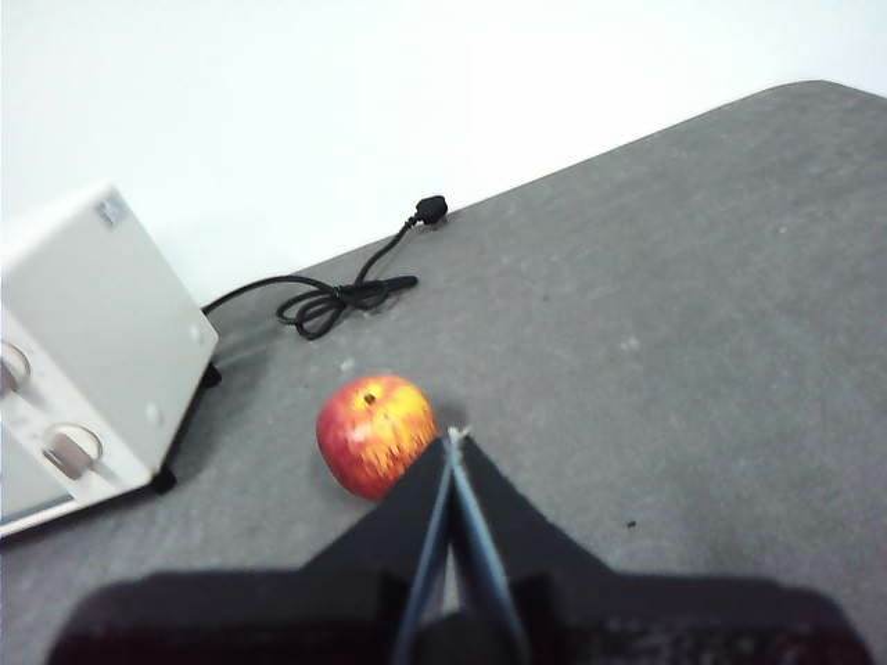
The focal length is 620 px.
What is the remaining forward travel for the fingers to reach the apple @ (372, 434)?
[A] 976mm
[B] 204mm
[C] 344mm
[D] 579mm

B

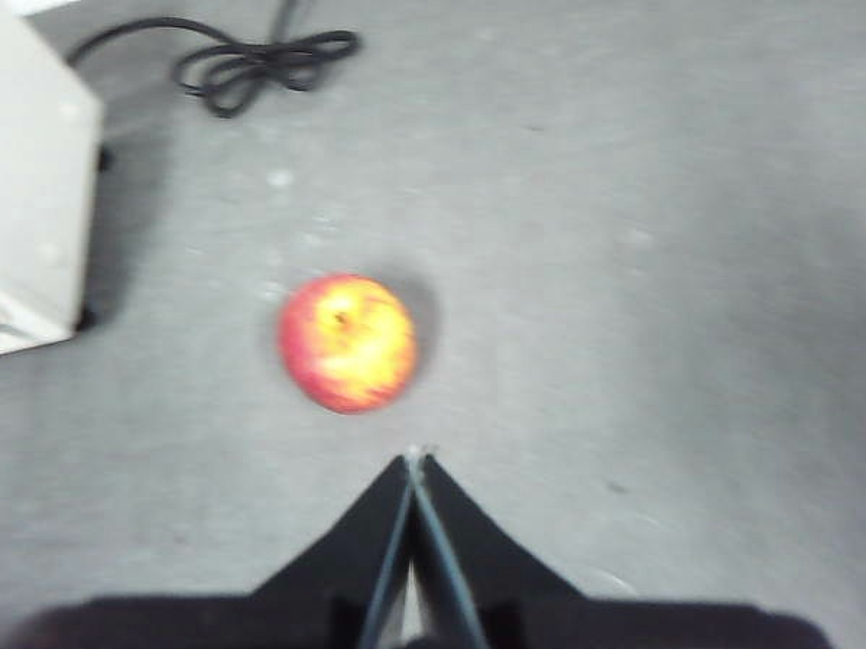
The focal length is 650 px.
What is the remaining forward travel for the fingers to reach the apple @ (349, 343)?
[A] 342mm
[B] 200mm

B

